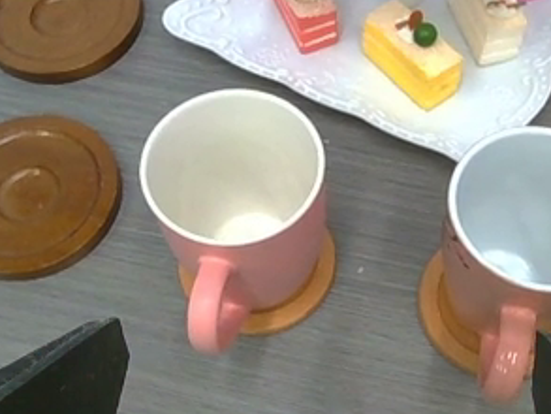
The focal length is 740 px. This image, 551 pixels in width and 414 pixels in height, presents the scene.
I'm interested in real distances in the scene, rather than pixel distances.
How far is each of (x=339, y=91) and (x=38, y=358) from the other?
370mm

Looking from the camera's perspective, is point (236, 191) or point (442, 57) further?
point (442, 57)

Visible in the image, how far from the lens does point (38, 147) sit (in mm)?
466

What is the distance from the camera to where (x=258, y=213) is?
419mm

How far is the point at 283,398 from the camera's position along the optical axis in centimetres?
38.4

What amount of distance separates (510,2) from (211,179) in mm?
219

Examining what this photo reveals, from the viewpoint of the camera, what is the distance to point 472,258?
0.300 meters

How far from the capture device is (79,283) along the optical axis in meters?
0.428

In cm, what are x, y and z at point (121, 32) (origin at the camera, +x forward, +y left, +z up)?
(50.6, 10.1, 11.4)

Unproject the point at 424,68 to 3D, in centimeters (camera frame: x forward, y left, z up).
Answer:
(44.1, -8.9, 8.2)

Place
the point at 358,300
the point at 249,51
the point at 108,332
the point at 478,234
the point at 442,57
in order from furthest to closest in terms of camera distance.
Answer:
1. the point at 249,51
2. the point at 442,57
3. the point at 358,300
4. the point at 478,234
5. the point at 108,332

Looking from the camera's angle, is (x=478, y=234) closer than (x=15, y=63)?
Yes

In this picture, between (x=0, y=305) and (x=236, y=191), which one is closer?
(x=236, y=191)

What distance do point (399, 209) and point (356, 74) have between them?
102 mm

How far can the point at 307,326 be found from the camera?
1.324 ft

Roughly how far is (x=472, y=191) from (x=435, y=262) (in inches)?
3.13

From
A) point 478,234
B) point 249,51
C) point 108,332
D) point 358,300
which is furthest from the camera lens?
point 249,51

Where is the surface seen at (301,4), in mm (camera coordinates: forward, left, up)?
(472, -17, 126)

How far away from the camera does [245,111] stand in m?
0.355

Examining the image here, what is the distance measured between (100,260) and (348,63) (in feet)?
0.662

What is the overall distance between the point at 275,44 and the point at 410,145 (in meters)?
0.118

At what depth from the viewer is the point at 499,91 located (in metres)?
0.463

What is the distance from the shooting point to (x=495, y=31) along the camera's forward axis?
0.454 meters
